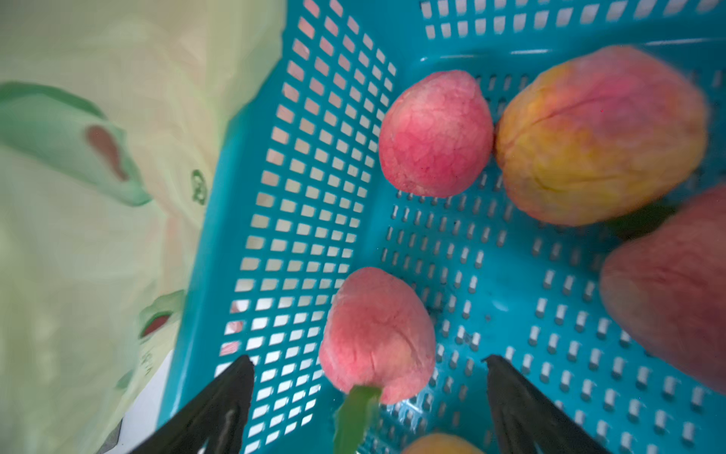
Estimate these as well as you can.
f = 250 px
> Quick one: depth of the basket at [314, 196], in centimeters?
15.4 cm
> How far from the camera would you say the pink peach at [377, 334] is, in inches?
4.9 in
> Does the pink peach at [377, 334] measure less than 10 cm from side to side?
yes
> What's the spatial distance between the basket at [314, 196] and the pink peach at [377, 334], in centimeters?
8.1 cm
